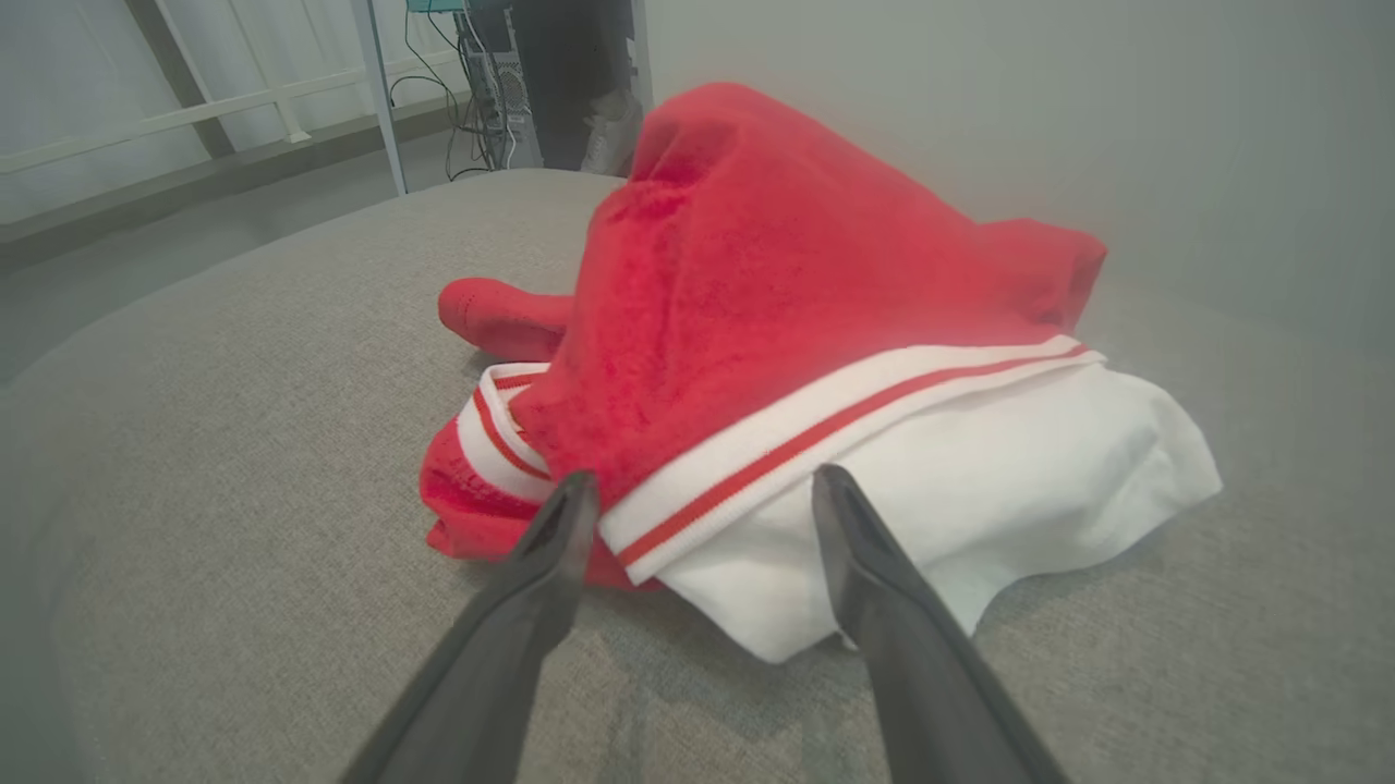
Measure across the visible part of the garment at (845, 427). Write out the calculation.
True span ≈ 16.0 cm
Edge pixels: (571, 309), (1124, 548)
Span in pixels = √((1124 - 571)² + (548 - 309)²) = 602 px
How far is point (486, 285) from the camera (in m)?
0.228
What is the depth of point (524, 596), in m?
0.075
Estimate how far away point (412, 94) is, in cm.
162.1
